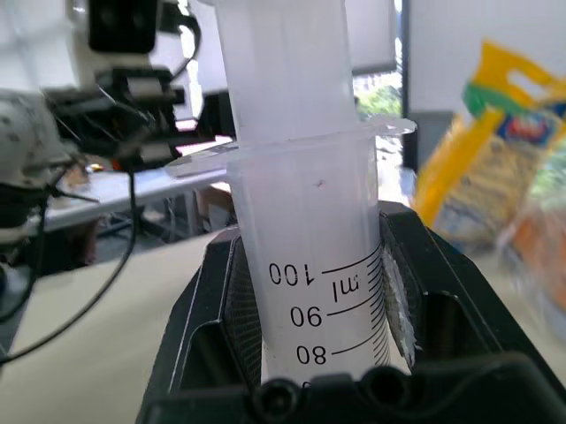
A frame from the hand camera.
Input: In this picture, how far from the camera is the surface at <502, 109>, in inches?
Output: It's roughly 14.1 inches from the lens.
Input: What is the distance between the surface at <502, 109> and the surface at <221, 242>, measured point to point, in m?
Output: Roughly 0.384 metres in a straight line.
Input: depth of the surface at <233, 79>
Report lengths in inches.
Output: About 3.1 inches.
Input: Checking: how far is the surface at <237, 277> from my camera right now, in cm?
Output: The depth is 7.5 centimetres.
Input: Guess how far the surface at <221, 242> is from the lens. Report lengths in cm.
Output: Close to 8.6 centimetres.
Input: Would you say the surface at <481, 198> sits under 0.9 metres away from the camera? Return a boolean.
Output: True
